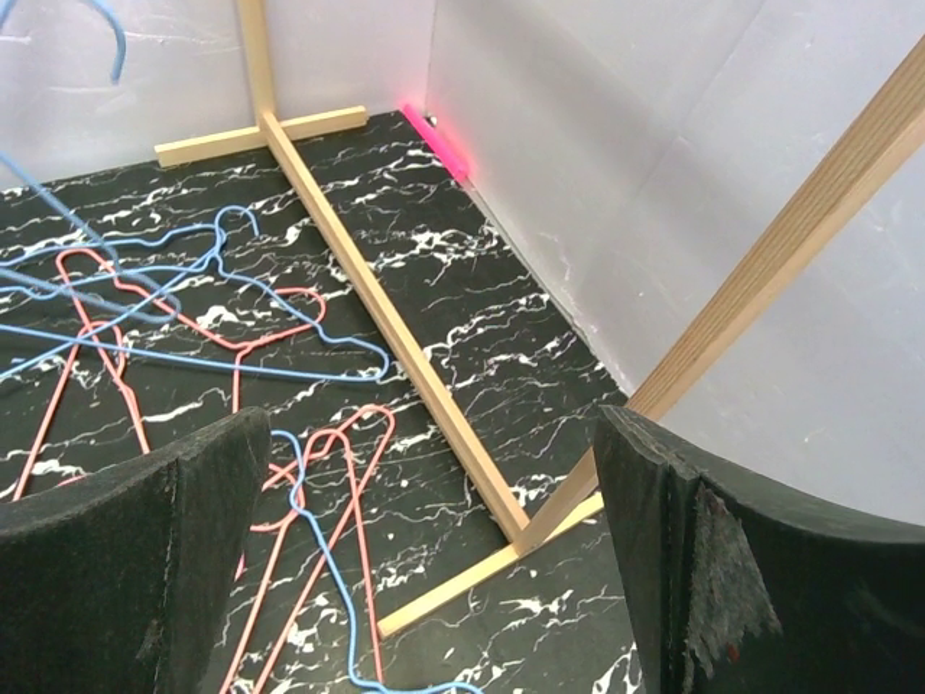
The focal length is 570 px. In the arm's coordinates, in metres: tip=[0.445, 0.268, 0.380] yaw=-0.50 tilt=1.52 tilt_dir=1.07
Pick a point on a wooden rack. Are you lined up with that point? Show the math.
Wooden rack: pixel (885, 136)
Where the gripper would land if it went straight down: (374, 649)
Error right in the image ≈ 0.107 m
Error up in the image ≈ 0.054 m
Image right, in the arm's axes = (cos(yaw), sin(yaw)) = (cos(-0.50), sin(-0.50)) = (0.878, -0.479)
Image up, in the arm's axes = (-sin(yaw), cos(yaw)) = (0.479, 0.878)
Move = error right × image right + error up × image up = 0.107 × (0.878, -0.479) + 0.054 × (0.479, 0.878) = (0.120, -0.004) m
Target = tip + move = (0.445, 0.268) + (0.120, -0.004) = (0.565, 0.264) m
Distance to move = √(0.120² + (-0.004)²) = 0.120 m
Lined up (within 0.02 m)? 0.120 ≥ 0.02, so no
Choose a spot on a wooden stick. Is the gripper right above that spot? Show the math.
Wooden stick: pixel (467, 447)
Where the gripper would land if it went straight down: (374, 649)
Error right in the image ≈ 0.068 m
Error up in the image ≈ 0.156 m
Image right, in the arm's axes = (cos(yaw), sin(yaw)) = (cos(-0.50), sin(-0.50)) = (0.878, -0.479)
Image up, in the arm's axes = (-sin(yaw), cos(yaw)) = (0.479, 0.878)
Move = error right × image right + error up × image up = 0.068 × (0.878, -0.479) + 0.156 × (0.479, 0.878) = (0.134, 0.104) m
Target = tip + move = (0.445, 0.268) + (0.134, 0.104) = (0.579, 0.372) m
Distance to move = √(0.134² + 0.104²) = 0.170 m
Lined up (within 0.02 m)? 0.170 ≥ 0.02, so no
